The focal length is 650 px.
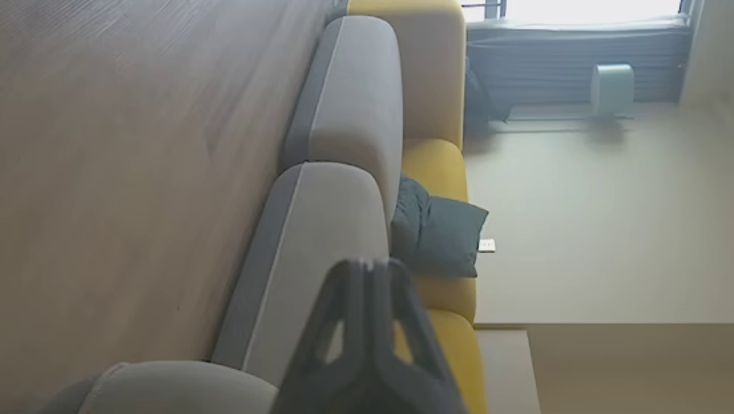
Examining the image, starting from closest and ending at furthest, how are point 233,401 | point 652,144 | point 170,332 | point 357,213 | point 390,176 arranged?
point 233,401, point 170,332, point 357,213, point 390,176, point 652,144

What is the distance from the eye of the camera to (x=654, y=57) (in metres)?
3.641

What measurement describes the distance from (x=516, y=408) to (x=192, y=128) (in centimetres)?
144.1

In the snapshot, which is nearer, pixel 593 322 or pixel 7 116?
pixel 7 116

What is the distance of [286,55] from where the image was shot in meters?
2.146

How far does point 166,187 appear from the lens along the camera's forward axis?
1.221 meters

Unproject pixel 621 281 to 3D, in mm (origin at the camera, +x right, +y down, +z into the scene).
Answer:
(1041, 306, 2636)

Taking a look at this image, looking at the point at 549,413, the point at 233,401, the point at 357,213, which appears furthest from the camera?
the point at 549,413

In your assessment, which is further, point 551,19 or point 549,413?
point 551,19

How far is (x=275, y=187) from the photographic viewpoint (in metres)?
1.790

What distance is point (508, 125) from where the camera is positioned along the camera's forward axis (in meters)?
3.673

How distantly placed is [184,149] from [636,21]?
3144 millimetres

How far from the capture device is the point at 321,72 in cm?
233.3

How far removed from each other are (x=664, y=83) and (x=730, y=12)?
508 millimetres

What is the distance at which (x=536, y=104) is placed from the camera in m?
3.838

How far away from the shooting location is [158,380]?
2.421 feet

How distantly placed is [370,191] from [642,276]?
1.458 metres

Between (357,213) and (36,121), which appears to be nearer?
(36,121)

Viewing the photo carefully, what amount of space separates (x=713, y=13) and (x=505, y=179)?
1.483m

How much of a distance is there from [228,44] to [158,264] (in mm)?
627

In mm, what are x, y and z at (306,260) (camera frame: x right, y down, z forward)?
(-142, 124, 1518)

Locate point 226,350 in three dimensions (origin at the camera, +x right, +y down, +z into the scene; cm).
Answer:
(-28.4, 29.1, 132.5)

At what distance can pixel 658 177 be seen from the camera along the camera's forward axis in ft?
10.489
